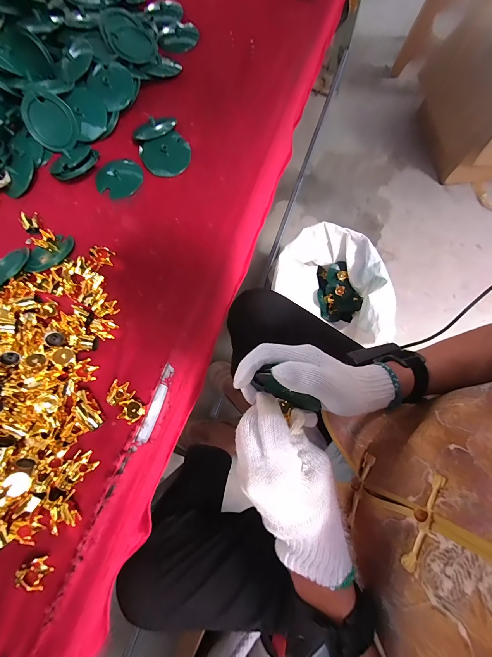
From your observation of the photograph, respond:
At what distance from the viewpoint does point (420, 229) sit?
4.076 feet

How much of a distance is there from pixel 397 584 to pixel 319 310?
0.675 metres

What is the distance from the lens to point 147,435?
0.340 m

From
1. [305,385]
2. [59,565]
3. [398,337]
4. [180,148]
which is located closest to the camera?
[305,385]

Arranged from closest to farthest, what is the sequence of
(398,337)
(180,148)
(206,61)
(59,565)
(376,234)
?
(59,565), (180,148), (206,61), (398,337), (376,234)

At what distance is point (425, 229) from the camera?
1.239 metres

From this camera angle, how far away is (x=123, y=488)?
12.83 inches

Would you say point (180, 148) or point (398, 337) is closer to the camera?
point (180, 148)

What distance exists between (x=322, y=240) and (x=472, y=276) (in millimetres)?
844

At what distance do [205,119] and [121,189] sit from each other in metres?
0.190

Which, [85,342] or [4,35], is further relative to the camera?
[4,35]

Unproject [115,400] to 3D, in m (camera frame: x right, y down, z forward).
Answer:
(-0.161, 0.088, 0.334)

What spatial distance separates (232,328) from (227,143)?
1.048ft

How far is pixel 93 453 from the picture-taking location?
0.338 m

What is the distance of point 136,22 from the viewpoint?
46.3cm

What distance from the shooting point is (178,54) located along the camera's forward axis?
51.5 centimetres

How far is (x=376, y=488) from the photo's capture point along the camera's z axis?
28.9 centimetres

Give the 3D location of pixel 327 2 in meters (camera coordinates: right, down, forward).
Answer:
(0.165, -0.656, 0.547)

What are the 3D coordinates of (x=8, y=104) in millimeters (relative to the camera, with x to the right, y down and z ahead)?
(-404, -382, 463)

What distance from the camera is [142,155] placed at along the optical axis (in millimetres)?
451

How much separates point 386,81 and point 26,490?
2129 mm

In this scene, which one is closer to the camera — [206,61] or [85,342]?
[85,342]

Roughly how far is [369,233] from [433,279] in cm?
33.6
